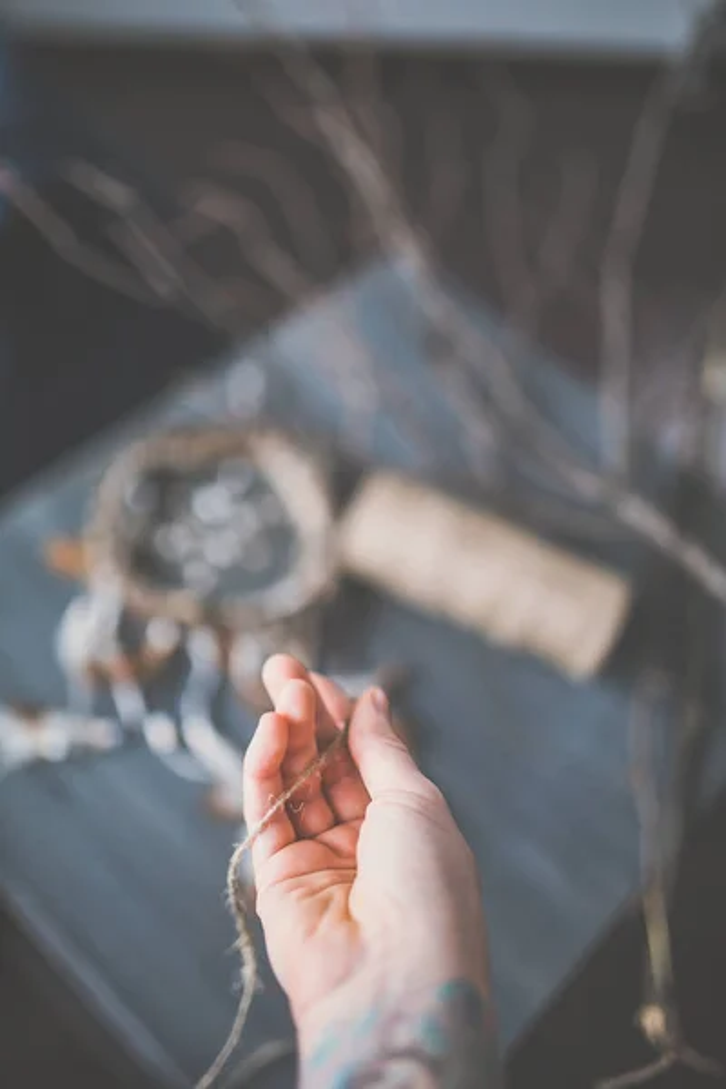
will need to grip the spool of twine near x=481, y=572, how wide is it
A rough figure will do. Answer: About 7 cm
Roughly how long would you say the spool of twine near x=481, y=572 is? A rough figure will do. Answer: About 19 cm
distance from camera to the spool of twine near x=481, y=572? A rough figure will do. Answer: About 108 cm
